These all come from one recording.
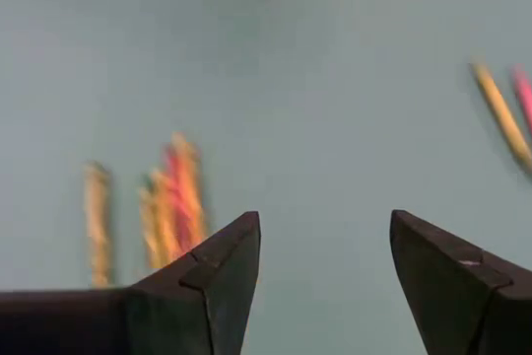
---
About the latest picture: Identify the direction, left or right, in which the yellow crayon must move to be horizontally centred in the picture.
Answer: left
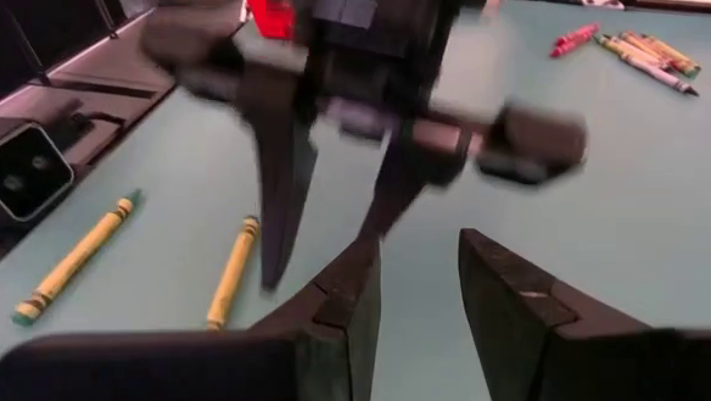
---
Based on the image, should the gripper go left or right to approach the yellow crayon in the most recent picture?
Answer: left
